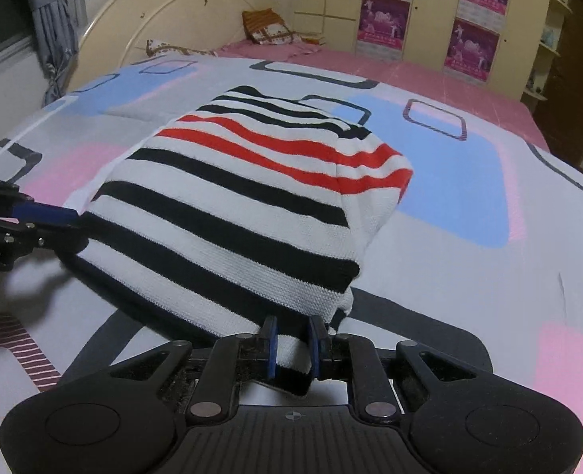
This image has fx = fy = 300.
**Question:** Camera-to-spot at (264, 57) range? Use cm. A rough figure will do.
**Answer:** About 144 cm.

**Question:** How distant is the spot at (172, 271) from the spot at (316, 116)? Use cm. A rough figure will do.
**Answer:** I get 21 cm.

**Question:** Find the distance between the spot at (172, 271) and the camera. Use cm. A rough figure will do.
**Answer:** Its depth is about 16 cm.

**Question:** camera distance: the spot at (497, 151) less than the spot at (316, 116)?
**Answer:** Nope

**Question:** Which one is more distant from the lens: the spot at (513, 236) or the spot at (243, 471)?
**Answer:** The spot at (513, 236) is farther.

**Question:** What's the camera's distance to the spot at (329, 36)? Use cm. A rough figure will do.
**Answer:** Roughly 212 cm from the viewpoint.

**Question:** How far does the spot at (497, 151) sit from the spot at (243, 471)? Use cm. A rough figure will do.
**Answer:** Estimated: 49 cm.

